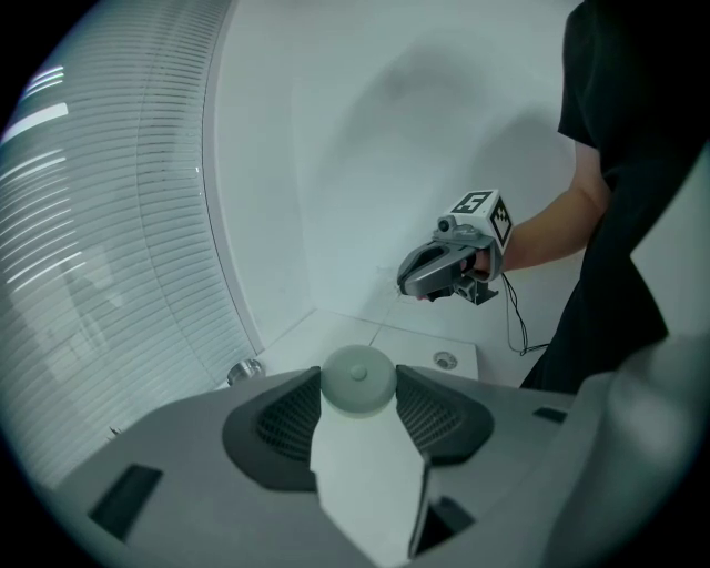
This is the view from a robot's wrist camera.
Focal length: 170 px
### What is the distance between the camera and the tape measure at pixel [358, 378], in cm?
Approx. 9.4 centimetres.

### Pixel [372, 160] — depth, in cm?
Approx. 39.3 centimetres.

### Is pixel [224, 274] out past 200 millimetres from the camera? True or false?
True.

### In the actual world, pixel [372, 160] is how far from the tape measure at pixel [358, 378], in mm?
Approx. 498 millimetres.

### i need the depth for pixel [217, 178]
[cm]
Approx. 29.6 centimetres.

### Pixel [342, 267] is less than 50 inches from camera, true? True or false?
True.

